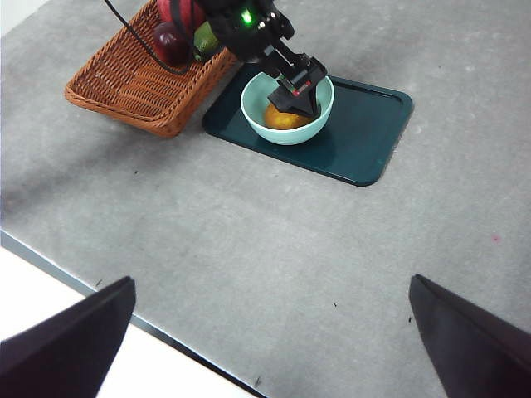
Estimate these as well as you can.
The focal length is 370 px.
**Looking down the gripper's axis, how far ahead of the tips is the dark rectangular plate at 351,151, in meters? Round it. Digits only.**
0.37

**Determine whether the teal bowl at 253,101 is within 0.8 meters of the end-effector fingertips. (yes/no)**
Yes

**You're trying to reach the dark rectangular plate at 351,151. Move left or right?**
right

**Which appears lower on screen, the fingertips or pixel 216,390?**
Pixel 216,390

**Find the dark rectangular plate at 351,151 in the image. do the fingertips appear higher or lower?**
Lower

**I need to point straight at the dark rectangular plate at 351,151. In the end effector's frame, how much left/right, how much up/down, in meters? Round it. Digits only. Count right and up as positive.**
0.10, -0.05

